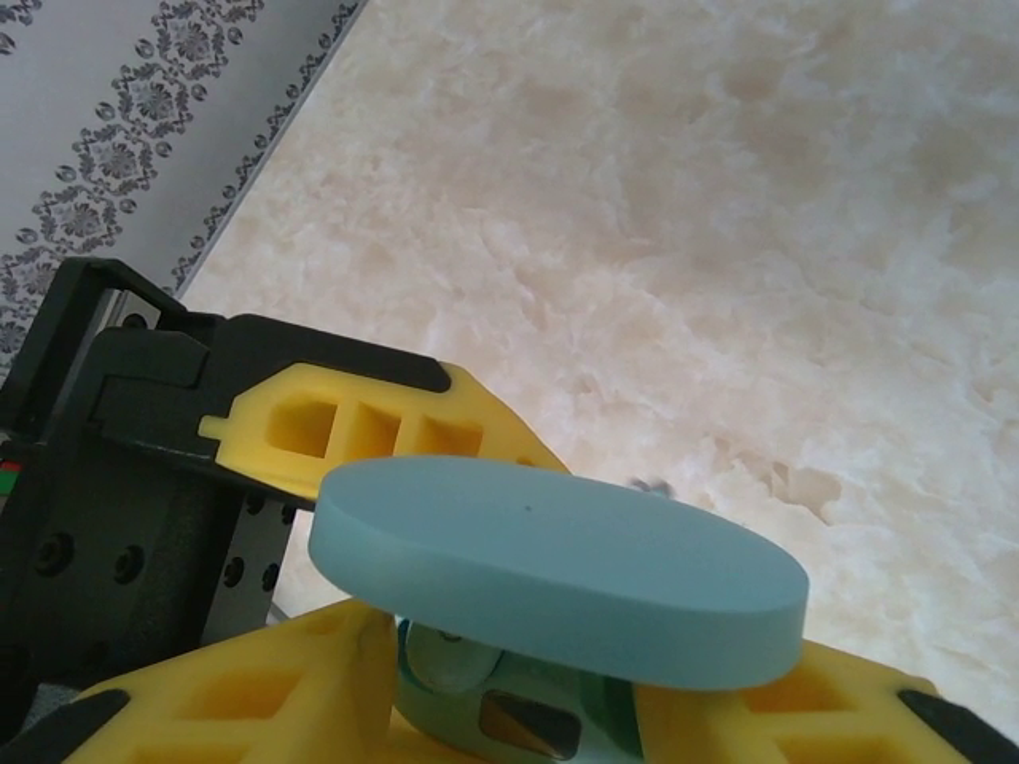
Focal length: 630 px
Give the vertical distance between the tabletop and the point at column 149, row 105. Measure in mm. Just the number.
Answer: 71
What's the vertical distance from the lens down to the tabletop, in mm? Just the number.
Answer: 408
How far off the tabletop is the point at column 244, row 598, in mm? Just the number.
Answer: 289
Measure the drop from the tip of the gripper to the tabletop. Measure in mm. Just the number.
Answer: 315
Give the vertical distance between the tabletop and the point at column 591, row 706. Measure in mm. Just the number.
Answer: 309
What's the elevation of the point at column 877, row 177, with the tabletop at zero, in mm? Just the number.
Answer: 0
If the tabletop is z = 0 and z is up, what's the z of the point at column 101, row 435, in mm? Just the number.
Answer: 334
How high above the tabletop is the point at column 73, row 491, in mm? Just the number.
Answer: 337
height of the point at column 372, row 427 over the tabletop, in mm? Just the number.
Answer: 316
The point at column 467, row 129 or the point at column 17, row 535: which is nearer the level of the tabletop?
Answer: point at column 467, row 129
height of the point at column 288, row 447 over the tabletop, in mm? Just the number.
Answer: 322
